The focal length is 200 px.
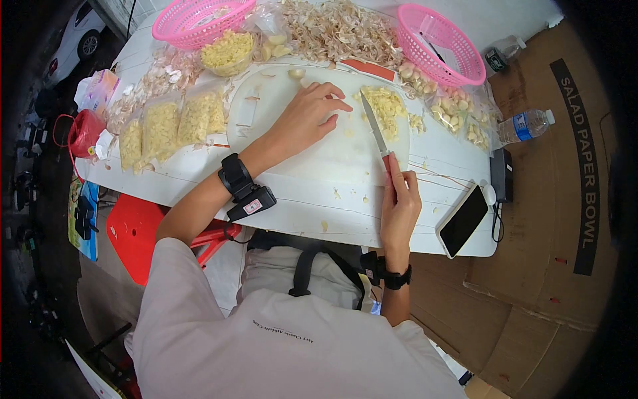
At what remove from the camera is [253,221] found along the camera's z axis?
0.306 meters

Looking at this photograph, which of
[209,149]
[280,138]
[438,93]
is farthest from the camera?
[438,93]

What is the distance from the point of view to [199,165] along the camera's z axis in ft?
0.982

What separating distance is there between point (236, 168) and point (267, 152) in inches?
1.81

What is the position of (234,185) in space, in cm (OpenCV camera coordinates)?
(-10.1, -1.8, 24.8)

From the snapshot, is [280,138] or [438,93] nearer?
[280,138]

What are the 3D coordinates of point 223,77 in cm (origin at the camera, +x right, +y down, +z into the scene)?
(-17.0, -23.0, 30.4)

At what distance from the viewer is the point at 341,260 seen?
448mm

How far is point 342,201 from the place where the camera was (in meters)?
0.322

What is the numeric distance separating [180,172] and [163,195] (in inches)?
2.24

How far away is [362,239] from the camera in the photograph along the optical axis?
324 mm

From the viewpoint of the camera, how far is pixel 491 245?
0.363 metres

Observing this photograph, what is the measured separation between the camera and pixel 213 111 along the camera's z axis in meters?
0.288

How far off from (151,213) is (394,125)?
2.249 ft

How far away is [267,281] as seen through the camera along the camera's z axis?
0.379 metres

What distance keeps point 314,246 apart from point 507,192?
0.491 meters

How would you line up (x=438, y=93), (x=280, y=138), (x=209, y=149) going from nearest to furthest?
1. (x=280, y=138)
2. (x=209, y=149)
3. (x=438, y=93)

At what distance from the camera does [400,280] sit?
30.6 centimetres

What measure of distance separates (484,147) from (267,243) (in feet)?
1.852

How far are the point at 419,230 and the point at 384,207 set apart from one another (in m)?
0.101

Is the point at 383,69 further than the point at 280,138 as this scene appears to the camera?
Yes

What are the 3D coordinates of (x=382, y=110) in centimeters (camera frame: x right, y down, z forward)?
(12.2, -15.8, 32.1)
